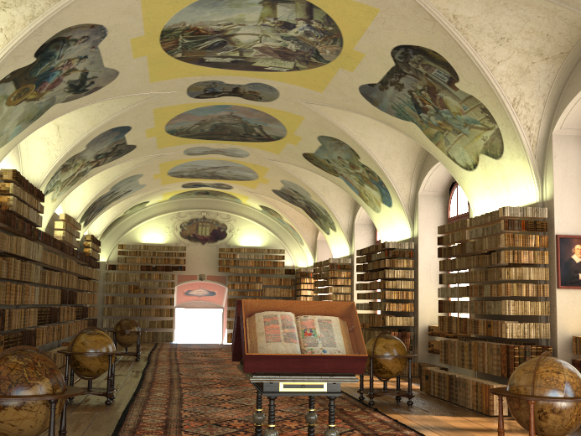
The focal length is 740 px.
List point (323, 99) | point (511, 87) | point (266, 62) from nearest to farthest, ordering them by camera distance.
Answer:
point (511, 87)
point (266, 62)
point (323, 99)

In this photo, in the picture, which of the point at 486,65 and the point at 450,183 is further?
the point at 450,183

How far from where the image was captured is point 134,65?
16309mm

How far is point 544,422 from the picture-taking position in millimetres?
8222

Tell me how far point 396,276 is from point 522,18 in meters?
10.3

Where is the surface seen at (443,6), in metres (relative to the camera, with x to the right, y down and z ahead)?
(2.57, -3.56, 12.54)

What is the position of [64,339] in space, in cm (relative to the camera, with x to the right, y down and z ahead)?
(-879, 475, 2887)

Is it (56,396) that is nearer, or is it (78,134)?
(56,396)

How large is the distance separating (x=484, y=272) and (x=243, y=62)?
285 inches

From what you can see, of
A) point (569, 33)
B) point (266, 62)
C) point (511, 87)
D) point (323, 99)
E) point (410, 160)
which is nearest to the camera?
point (569, 33)

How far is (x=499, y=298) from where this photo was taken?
1595 centimetres

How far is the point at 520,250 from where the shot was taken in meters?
15.1

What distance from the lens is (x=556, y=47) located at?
43.0ft

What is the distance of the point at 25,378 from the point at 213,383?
10821mm

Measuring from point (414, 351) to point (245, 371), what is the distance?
49.0 ft

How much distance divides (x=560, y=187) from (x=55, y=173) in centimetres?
1366

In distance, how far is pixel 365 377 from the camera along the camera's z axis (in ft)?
67.3

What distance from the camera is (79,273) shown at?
2804cm

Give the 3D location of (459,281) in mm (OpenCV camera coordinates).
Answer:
(3621, 1361, 16040)

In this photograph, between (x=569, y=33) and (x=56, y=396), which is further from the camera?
(x=569, y=33)

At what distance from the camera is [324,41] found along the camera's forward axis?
50.3ft

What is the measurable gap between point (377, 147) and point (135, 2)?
31.9 ft

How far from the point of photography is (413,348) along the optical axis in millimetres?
21724
